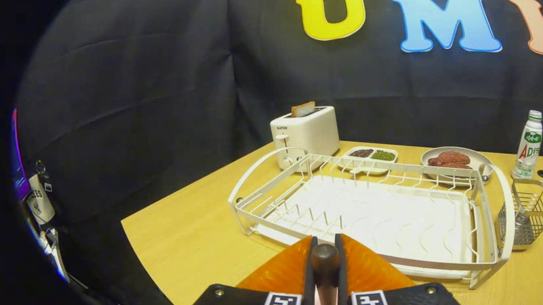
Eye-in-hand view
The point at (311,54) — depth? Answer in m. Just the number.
0.763
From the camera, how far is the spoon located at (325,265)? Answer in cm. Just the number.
8.9
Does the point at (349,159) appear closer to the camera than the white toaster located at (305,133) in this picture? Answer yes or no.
yes
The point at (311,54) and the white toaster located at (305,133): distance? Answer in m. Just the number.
0.460
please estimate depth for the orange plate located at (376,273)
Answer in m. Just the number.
0.081
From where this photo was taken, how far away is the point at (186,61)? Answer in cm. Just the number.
86.5
